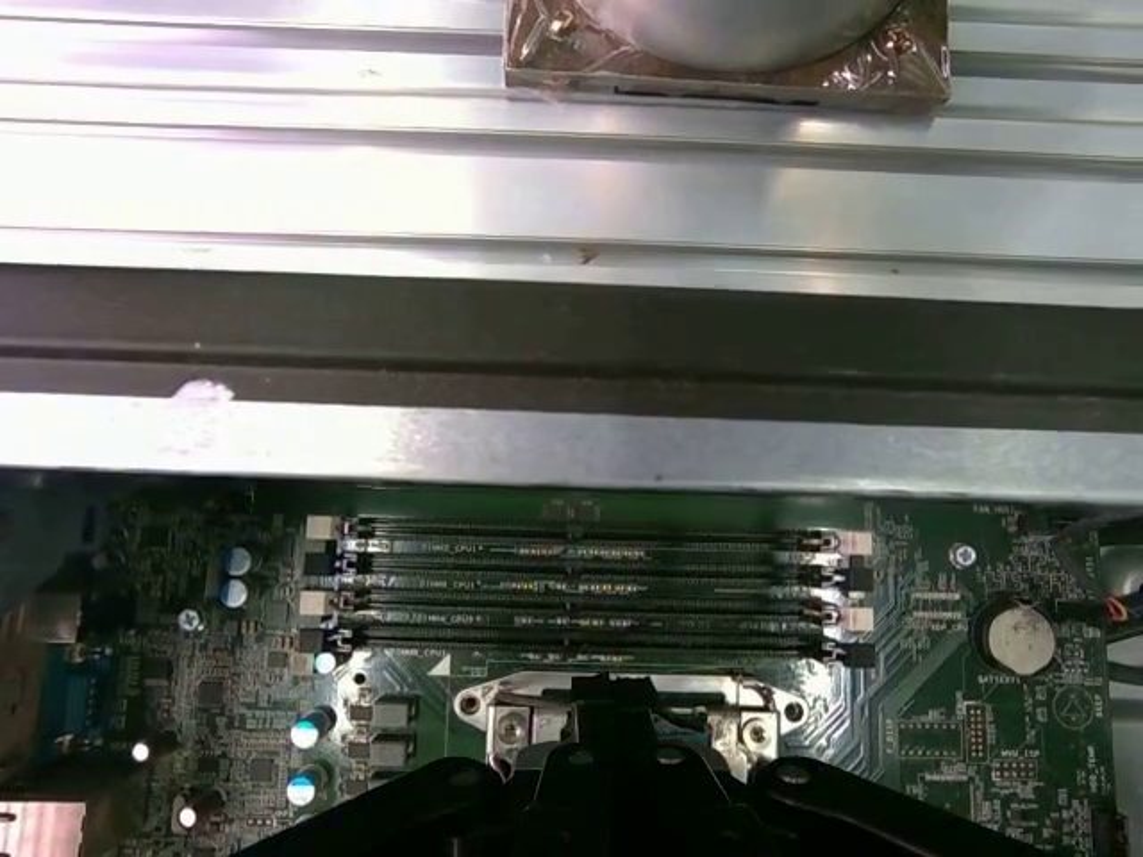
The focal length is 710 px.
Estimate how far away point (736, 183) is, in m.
0.258
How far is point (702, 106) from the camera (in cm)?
25.9
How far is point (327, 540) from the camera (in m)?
0.198
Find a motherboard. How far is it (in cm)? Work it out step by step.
Position in the image: (283, 647)
Edges: (34, 670), (1104, 668)
Apparent span = √((1104 − 34)² + (670 − 668)²) = 1070 px
Real span ≈ 31.0 cm
Distance from the camera = focal length × real span / apparent span = 710 × 31.0 / 1070 = 20.6 cm
